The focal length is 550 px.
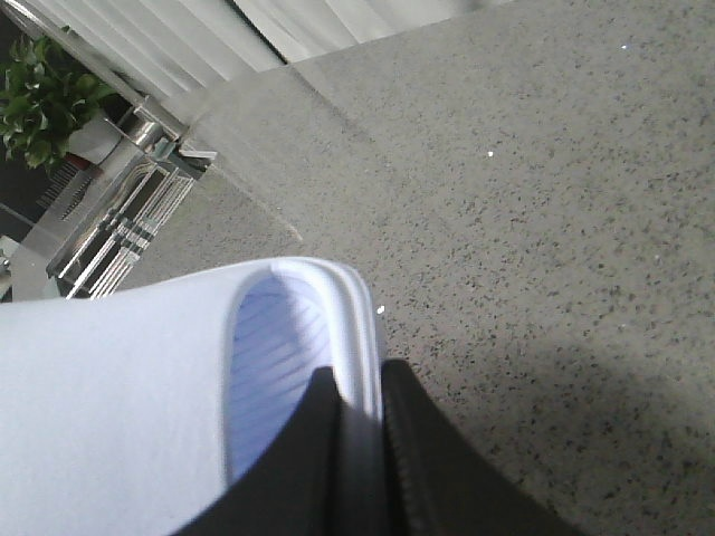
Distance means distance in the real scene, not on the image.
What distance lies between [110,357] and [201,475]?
0.173 feet

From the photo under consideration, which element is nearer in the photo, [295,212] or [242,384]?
[242,384]

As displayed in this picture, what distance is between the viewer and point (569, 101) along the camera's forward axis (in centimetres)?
35.7

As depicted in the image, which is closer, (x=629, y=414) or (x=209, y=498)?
(x=209, y=498)

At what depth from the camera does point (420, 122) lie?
475 mm

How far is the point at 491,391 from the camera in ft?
0.87

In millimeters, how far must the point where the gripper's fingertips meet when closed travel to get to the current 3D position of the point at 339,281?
27

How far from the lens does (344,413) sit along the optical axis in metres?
0.09

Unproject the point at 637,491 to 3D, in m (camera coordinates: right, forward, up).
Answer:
(0.100, 0.200, -0.085)

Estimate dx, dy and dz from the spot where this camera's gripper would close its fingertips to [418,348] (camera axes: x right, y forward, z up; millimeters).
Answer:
(32, 198, -21)

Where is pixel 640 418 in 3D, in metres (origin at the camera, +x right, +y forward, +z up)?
(0.108, 0.214, -0.063)

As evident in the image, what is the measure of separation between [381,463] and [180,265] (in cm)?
63.2

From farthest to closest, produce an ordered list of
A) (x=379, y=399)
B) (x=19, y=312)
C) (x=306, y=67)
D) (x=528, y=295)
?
(x=306, y=67) > (x=528, y=295) > (x=19, y=312) > (x=379, y=399)

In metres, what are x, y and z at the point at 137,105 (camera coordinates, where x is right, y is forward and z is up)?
(-0.429, 1.058, 0.290)

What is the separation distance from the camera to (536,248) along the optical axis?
301 mm

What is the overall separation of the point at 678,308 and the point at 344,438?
0.647ft

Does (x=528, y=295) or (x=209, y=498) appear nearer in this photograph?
(x=209, y=498)

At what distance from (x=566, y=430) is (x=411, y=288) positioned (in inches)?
5.58

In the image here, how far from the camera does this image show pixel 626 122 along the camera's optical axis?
31.3 centimetres

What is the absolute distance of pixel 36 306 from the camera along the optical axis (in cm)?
19.7

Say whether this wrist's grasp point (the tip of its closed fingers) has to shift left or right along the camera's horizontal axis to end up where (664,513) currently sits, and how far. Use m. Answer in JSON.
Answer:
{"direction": "right", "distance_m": 0.104}

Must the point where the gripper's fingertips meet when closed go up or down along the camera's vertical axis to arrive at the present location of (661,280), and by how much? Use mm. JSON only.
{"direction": "up", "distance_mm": 21}

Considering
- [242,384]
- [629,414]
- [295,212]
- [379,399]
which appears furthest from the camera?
[295,212]

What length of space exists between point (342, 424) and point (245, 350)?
8.2 centimetres

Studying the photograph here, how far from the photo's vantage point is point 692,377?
210mm

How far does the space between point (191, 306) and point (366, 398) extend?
85 mm

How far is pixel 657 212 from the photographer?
264 millimetres
